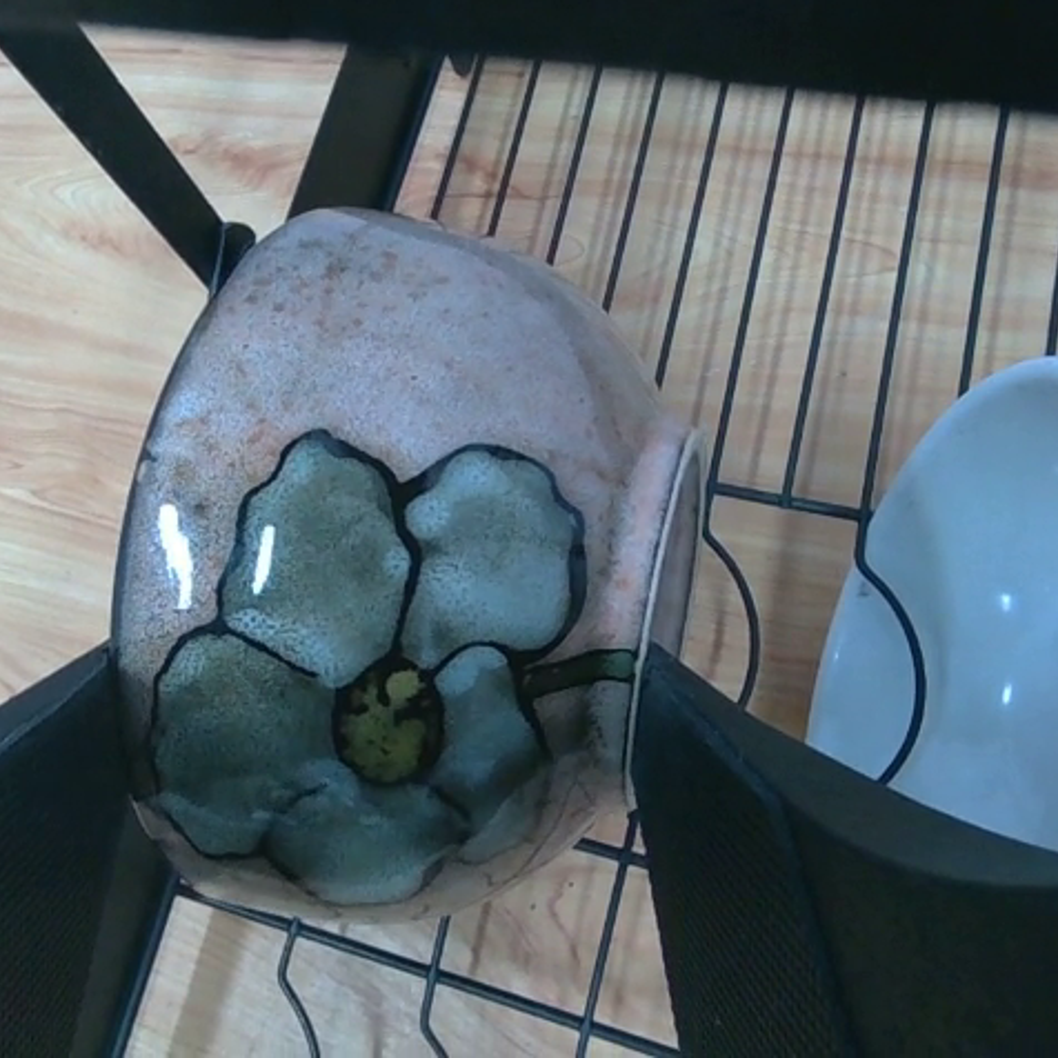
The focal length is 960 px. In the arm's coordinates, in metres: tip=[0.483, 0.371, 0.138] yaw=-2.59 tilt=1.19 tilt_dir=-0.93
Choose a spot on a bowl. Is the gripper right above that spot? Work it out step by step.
Bowl: pixel (412, 523)
Going straight down, the gripper lands at: (388, 644)
Gap right in the picture ≈ 0.014 m
Gap up in the picture ≈ 0.006 m
Picture right, in the arm's axes = (cos(yaw), sin(yaw)) = (cos(-2.59), sin(-2.59)) = (-0.852, -0.524)
Picture up, in the arm's axes = (-sin(yaw), cos(yaw)) = (0.524, -0.852)
Move = gap right × picture right + gap up × picture up = 0.014 × (-0.852, -0.524) + 0.006 × (0.524, -0.852) = (-0.009, -0.012) m
New position = tip + move = (0.483, 0.371) + (-0.009, -0.012) = (0.474, 0.359) m
Distance to move = √((-0.009)² + (-0.012)²) = 0.015 m
Lined up (within 0.02 m)? 0.015 < 0.02, so yes
